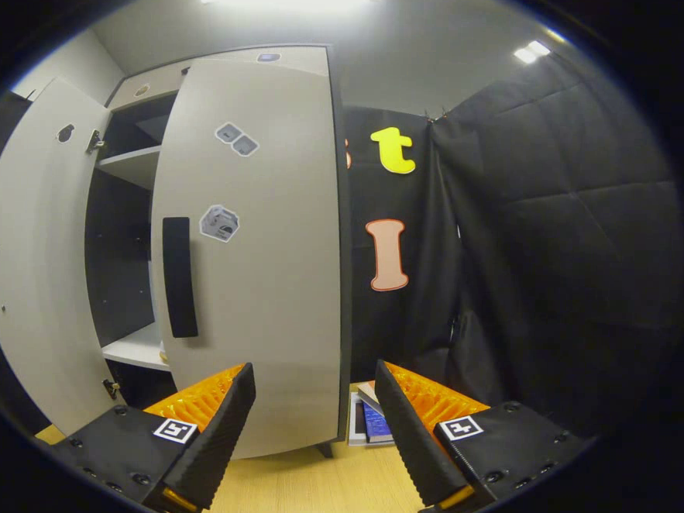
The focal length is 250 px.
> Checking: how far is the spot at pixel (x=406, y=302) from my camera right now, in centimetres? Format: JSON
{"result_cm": 101.8}
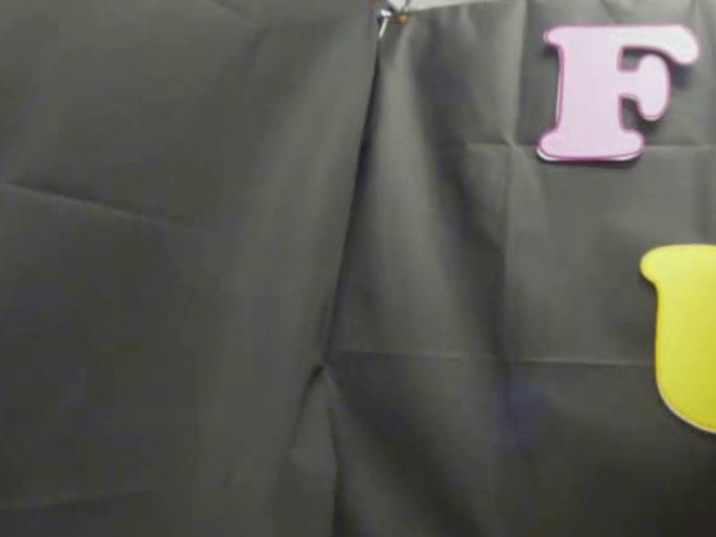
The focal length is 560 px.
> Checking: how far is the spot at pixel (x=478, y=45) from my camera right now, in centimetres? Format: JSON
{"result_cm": 129.0}
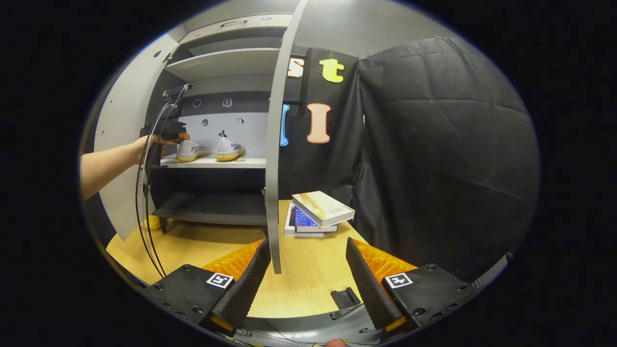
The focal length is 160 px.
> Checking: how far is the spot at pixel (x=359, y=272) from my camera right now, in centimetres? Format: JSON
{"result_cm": 9.4}
